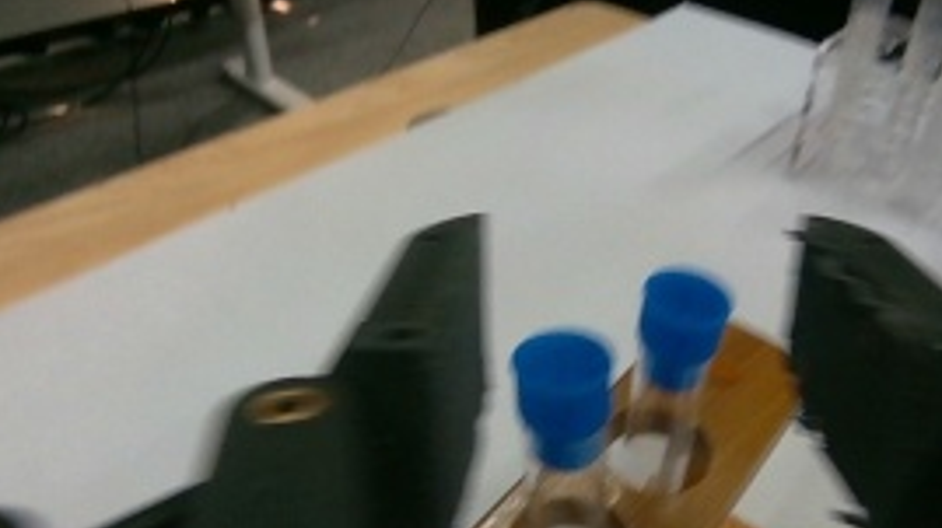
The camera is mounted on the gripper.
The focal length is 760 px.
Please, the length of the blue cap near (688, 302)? 2.3 cm.
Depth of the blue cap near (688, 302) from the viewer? 13.7 cm.
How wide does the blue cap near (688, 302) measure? 1.4 cm.
